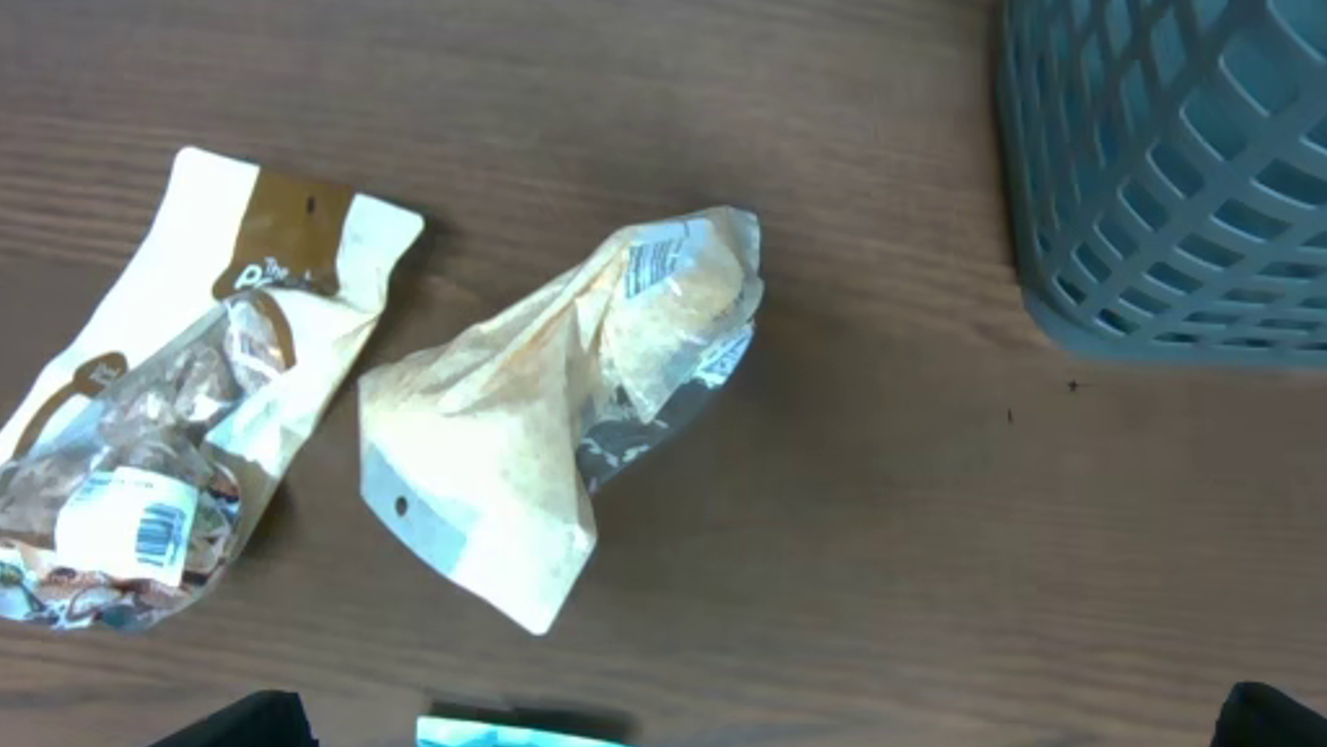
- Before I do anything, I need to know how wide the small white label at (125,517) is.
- ~45 mm
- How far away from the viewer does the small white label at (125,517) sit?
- ~301 mm
